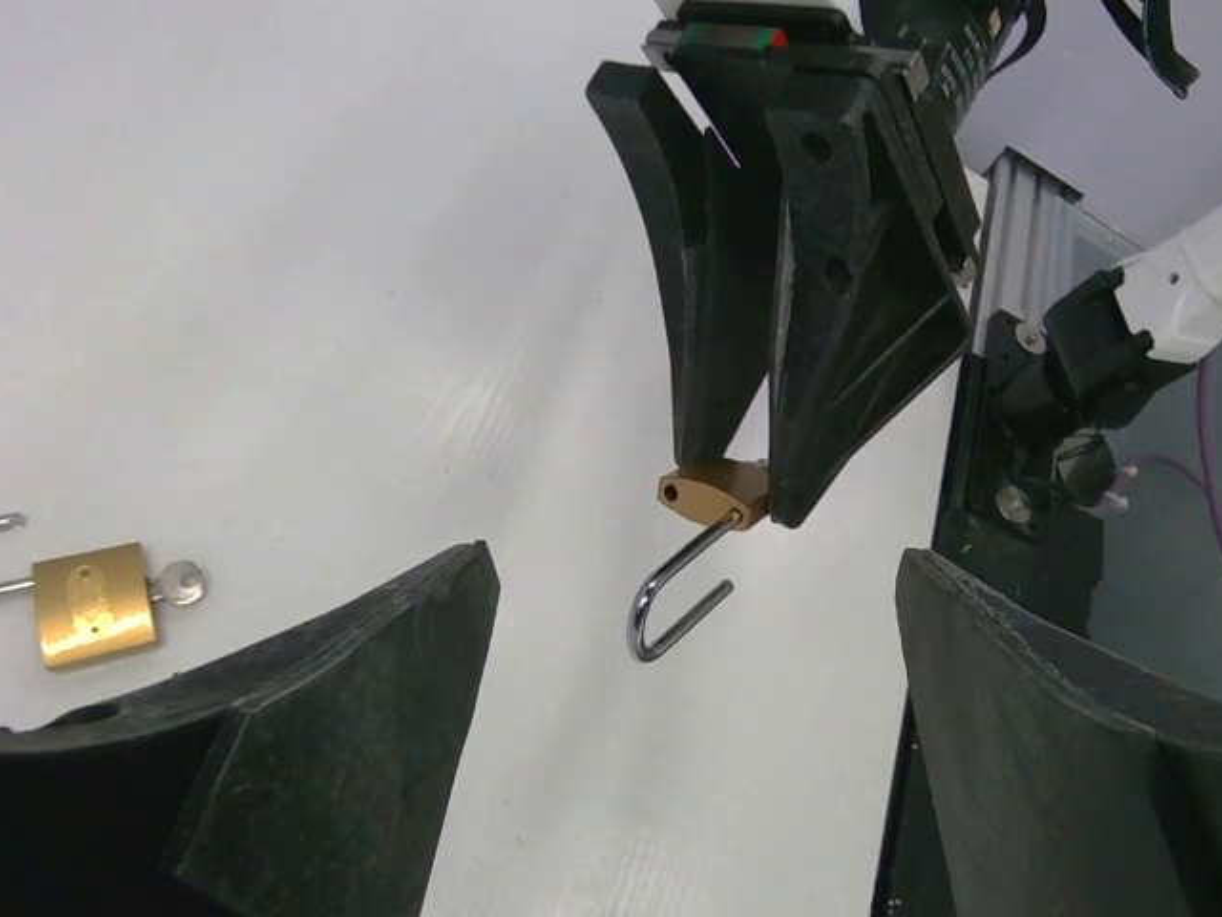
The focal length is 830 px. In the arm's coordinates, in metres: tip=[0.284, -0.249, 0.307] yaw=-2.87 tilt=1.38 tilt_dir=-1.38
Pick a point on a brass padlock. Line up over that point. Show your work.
Brass padlock: at (96, 591)
Going straight down, the gripper lands at: (478, 761)
Error right in the image: about -0.171 m
Error up in the image: about 0.056 m
Image right, in the arm's axes = (cos(yaw), sin(yaw)) = (cos(-2.87), sin(-2.87)) = (-0.963, -0.268)
Image up, in the arm's axes = (-sin(yaw), cos(yaw)) = (0.268, -0.963)
Move = error right * image right + error up * image up = -0.171 * (-0.963, -0.268) + 0.056 * (0.268, -0.963) = (0.180, -0.008) m
Goal = tip + move = (0.284, -0.249) + (0.180, -0.008) = (0.464, -0.257) m
Length of the move = sqrt(0.180^2 + (-0.008)^2) = 0.180 m
Lined up before the move (within 0.02 m)? 0.180 >= 0.02, so no
